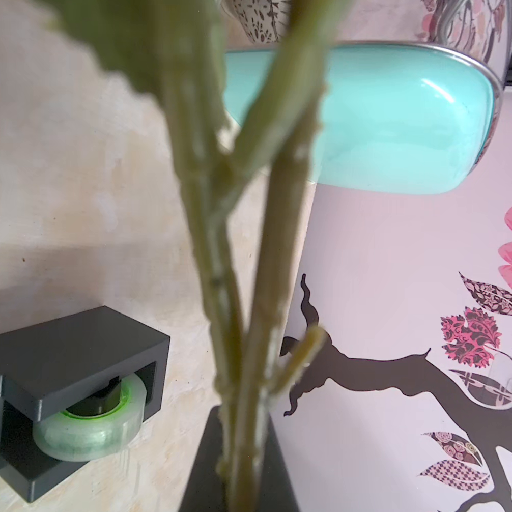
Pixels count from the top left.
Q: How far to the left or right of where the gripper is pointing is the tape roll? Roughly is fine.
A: 7 centimetres left.
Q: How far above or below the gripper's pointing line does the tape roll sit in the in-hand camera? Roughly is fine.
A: 4 centimetres down.
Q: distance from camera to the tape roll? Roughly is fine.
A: 14 centimetres.
